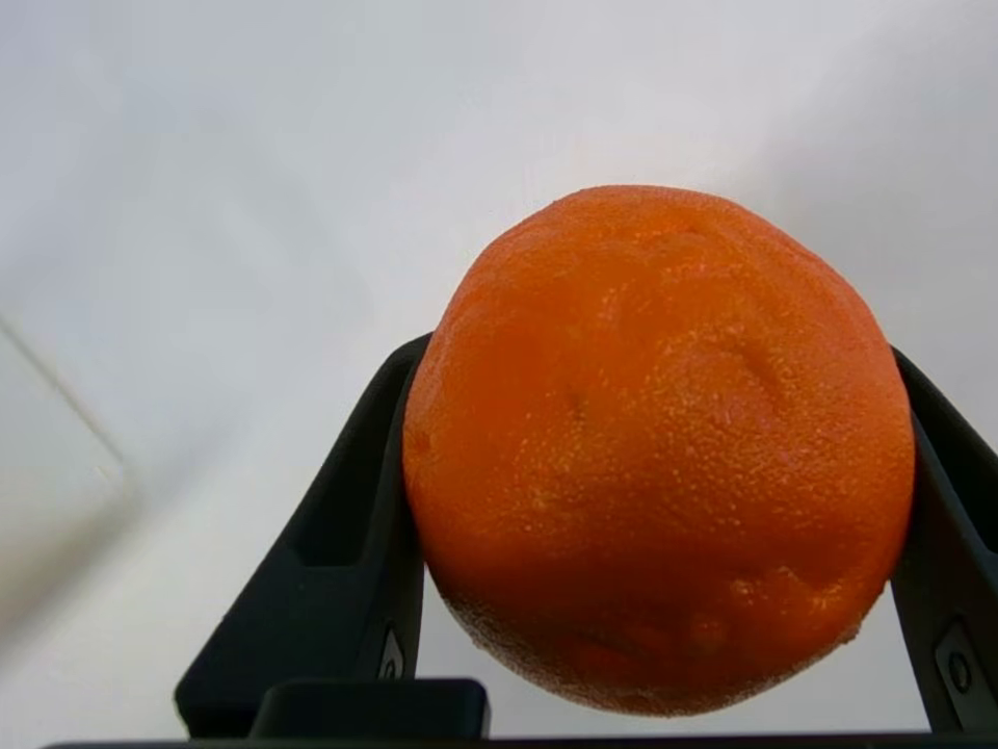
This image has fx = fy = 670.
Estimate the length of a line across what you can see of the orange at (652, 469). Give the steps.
Physical size ≈ 6.5 cm
Edges: (536, 683), (782, 232)
Apparent size = sqrt((782 - 536)^2 + (683 - 232)^2) = 514 px
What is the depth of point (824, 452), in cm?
7.3
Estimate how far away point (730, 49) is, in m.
0.21
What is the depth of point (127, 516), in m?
0.24
